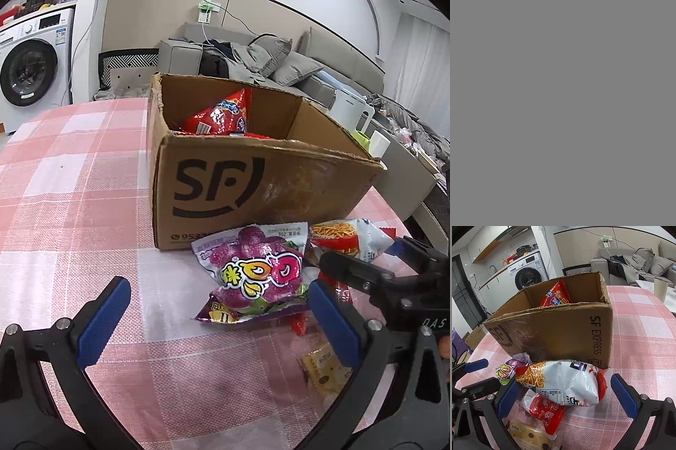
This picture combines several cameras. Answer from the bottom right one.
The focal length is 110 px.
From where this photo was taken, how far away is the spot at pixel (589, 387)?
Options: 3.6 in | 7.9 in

3.6 in

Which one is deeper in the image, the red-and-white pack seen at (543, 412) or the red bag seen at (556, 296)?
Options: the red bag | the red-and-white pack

the red bag

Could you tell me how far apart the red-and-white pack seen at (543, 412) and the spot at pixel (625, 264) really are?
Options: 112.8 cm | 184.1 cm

184.1 cm

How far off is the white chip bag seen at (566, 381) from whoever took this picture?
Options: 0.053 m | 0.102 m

0.102 m

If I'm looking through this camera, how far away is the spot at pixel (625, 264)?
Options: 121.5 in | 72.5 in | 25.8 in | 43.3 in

43.3 in

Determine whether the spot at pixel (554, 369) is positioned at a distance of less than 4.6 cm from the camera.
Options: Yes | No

No

